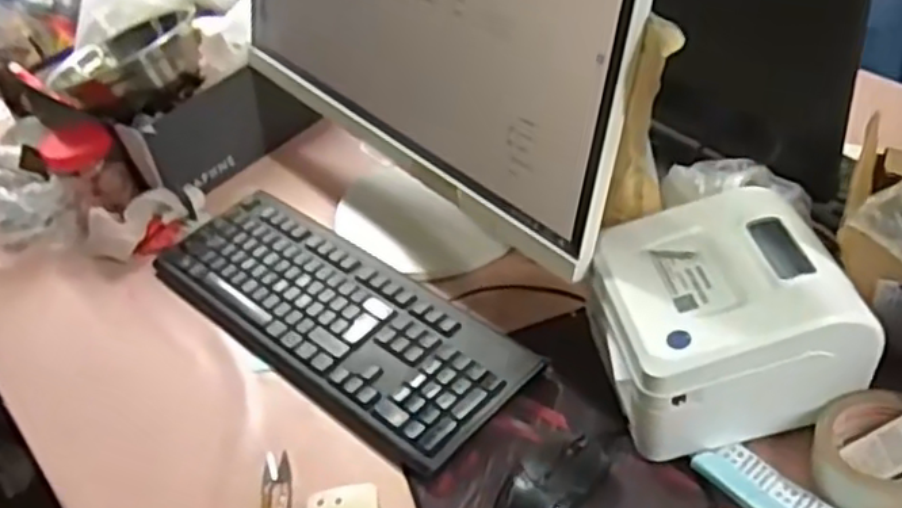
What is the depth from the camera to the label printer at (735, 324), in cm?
68.9
